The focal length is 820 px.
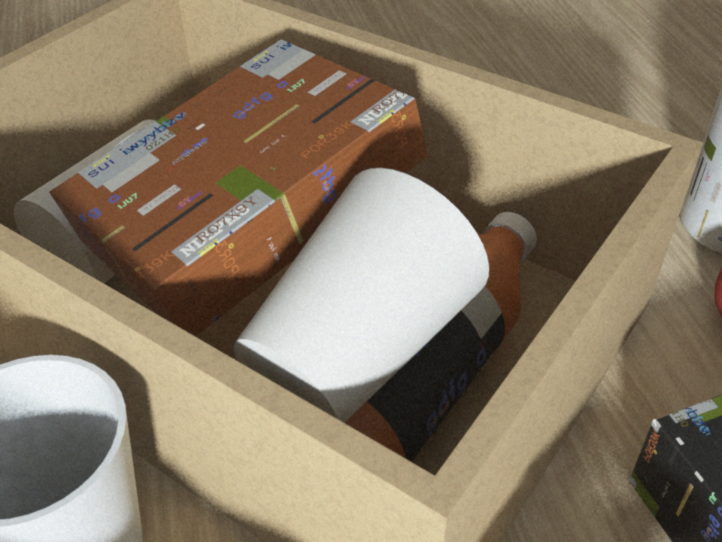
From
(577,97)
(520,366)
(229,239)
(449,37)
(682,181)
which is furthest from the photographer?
(449,37)

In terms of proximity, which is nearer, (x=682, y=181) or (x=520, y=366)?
(x=520, y=366)

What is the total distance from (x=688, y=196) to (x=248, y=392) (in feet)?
1.189

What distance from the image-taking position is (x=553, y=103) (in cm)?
45.7

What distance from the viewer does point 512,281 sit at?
1.459ft

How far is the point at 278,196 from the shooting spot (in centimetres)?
39.6

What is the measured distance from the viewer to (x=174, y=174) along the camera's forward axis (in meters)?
0.430

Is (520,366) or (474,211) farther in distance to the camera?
(474,211)

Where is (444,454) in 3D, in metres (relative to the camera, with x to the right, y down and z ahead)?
(0.044, 0.096, 0.432)

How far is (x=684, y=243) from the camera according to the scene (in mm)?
550

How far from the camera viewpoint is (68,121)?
0.548 metres

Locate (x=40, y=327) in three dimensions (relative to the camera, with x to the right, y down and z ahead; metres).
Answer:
(-0.159, 0.028, 0.408)

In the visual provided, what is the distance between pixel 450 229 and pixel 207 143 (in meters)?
0.158

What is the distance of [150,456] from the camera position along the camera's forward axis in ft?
1.396

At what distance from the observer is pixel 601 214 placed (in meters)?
0.480

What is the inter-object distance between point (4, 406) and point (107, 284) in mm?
169

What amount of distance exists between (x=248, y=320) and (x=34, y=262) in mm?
157
